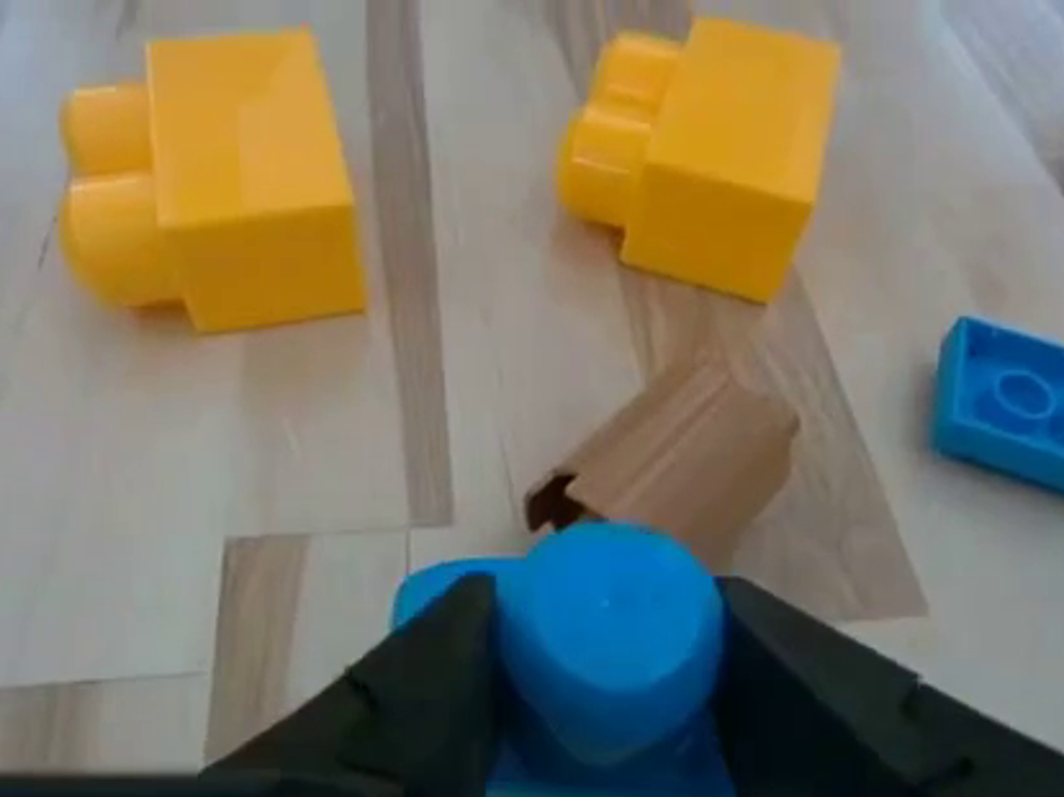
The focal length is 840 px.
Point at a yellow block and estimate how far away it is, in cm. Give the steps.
Pixel: (209, 201)
Endpoints: (66, 200), (346, 167)
Size in pixels = √((346 - 66)² + (200 - 167)²) = 282 px
True size ≈ 5.6 cm
Distance from the camera = focal length × true size / size in pixels = 840 × 5.6 / 282 = 16.7 cm
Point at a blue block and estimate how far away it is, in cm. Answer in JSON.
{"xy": [1055, 415], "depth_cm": 17.7}
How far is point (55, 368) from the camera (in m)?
0.177
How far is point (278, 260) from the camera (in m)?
0.171
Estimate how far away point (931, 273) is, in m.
0.213
